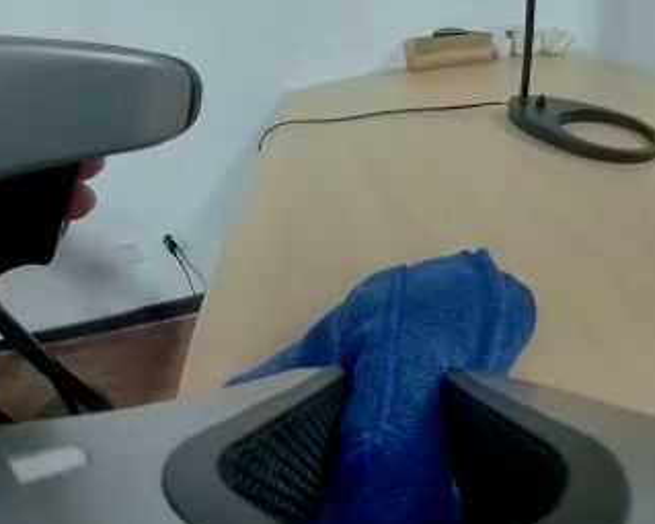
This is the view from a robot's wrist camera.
Estimate how far from the lens the spot at pixel x=639, y=292 is.
1. 18cm
2. 8cm
3. 12cm
3
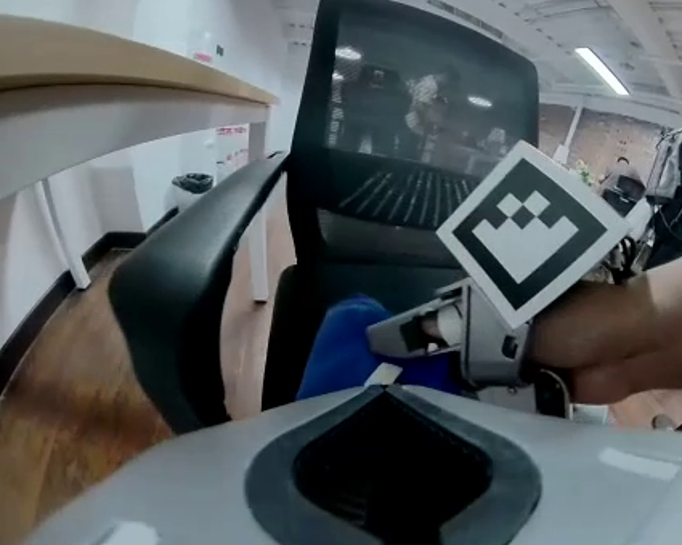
Estimate how far from the lens the spot at pixel x=525, y=74 is.
1. 35cm
2. 110cm
3. 75cm
4. 51cm
1
